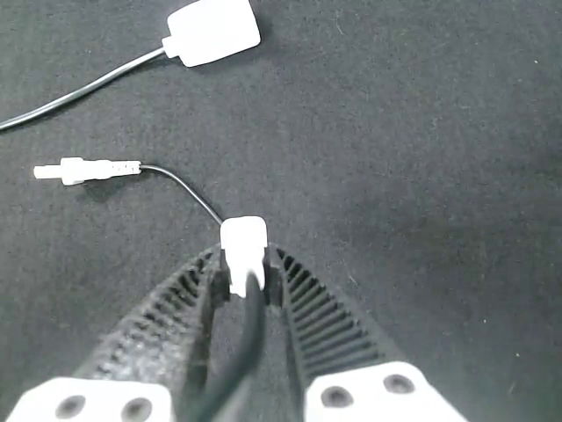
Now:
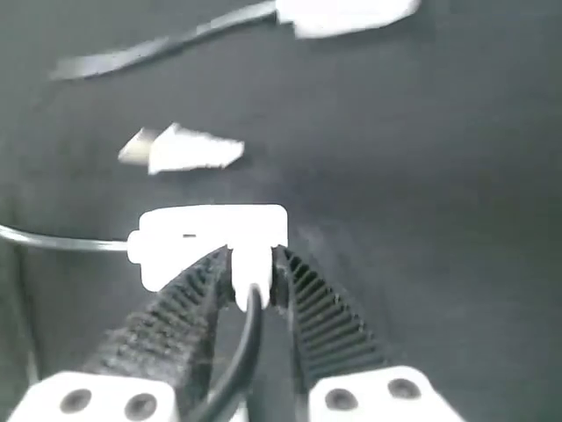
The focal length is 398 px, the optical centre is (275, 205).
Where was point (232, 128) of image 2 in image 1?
[133, 149]
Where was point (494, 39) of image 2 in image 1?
[344, 43]
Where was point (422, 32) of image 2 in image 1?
[285, 49]
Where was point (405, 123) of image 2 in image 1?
[282, 120]
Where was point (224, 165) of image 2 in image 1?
[128, 182]
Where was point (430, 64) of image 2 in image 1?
[295, 71]
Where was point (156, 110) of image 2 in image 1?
[67, 146]
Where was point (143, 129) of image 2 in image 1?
[55, 164]
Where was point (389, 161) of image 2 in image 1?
[274, 153]
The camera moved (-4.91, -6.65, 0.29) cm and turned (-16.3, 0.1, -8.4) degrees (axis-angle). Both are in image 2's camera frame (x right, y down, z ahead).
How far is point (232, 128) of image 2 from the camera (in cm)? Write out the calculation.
Same point in image 1: (133, 149)
Lens distortion: small
With the camera's turn undone = (133, 149) rotated by (16.3, -0.1, 8.4) degrees = (138, 2)
Shift in y = 2 − 128 = -126 px
Pixels from centre = 2 − 205 = -203 px
Depth = (focal length × move down − pixels from centre × move ahead) ÷ shift = (398 × (-6.65) − (-203) × 0.29) ÷ (-126) = (-2646.7 − (-58.87)) ÷ (-126) = -2587.83 ÷ (-126) = 20.5 cm
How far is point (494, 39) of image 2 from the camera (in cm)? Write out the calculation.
Same point in image 1: (344, 43)
Lens distortion: small
With the camera's turn undone = (344, 43) rotated by (16.3, -0.1, 8.4) degrees = (392, -95)
Shift in y = -95 − 39 = -134 px
Pixels from centre = -95 − 205 = -300 px
Depth = (focal length × move down − pixels from centre × move ahead) ÷ shift = (398 × (-6.65) − (-300) × 0.29) ÷ (-134) = (-2646.7 − (-87)) ÷ (-134) = -2559.7 ÷ (-134) = 19.1 cm
